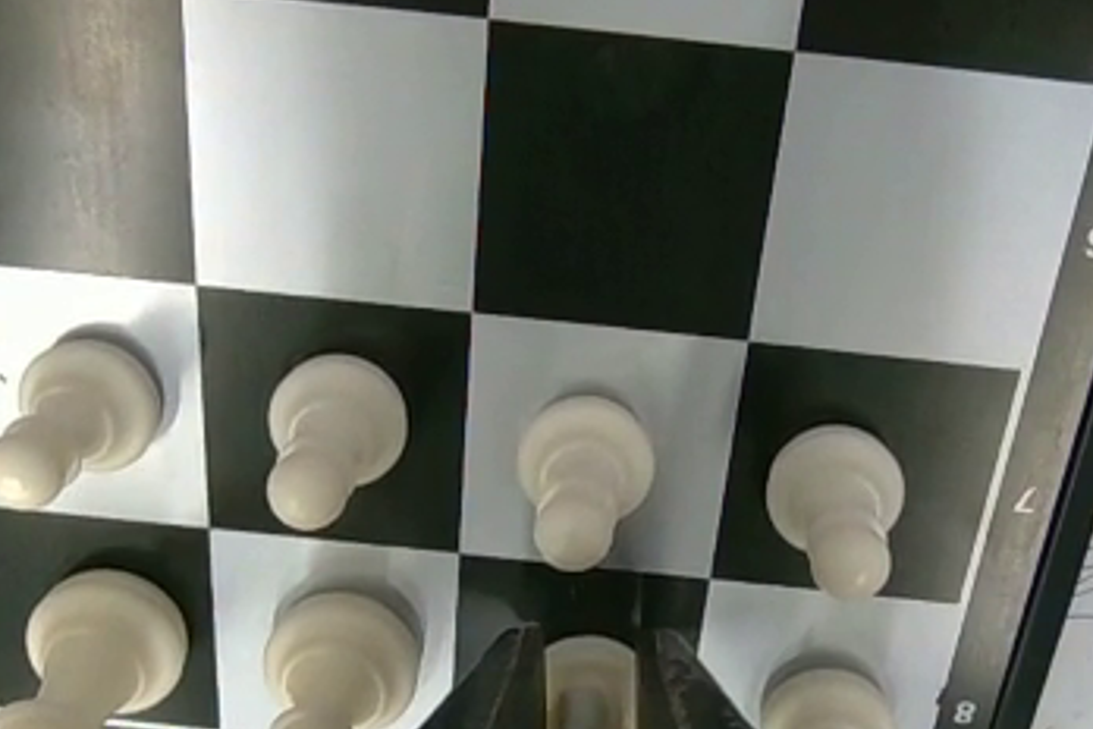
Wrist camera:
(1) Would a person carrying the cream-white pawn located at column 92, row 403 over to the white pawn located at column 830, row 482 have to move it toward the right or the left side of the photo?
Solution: Right.
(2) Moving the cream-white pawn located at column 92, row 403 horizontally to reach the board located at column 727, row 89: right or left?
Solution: Right.
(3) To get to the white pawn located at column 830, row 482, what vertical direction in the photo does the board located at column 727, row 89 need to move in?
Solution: Down.
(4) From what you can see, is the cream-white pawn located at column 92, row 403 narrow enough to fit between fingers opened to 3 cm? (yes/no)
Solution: Yes.
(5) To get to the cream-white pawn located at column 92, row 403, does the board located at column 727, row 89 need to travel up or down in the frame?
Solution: Down.
